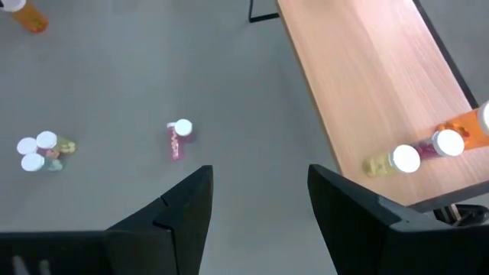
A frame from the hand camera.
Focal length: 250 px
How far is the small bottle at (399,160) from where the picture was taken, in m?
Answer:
The depth is 0.231 metres.
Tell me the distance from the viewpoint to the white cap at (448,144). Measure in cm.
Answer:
That's 23.8 centimetres.
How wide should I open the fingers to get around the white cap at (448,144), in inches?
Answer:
1.1 inches
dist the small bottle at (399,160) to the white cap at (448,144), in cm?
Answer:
It comes to 5.4 centimetres.
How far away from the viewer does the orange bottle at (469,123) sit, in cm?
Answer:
Close to 26.0 centimetres.
